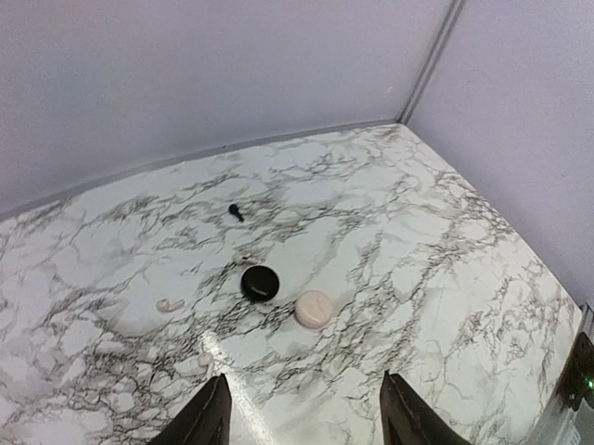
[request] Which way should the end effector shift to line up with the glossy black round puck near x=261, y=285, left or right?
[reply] left
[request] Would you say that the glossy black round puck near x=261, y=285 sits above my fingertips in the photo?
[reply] yes
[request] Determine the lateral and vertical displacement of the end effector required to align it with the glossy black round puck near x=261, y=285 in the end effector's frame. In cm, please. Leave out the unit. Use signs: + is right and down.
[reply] -5.4, 13.7
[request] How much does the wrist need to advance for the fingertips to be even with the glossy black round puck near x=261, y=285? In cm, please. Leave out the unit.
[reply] 25.8
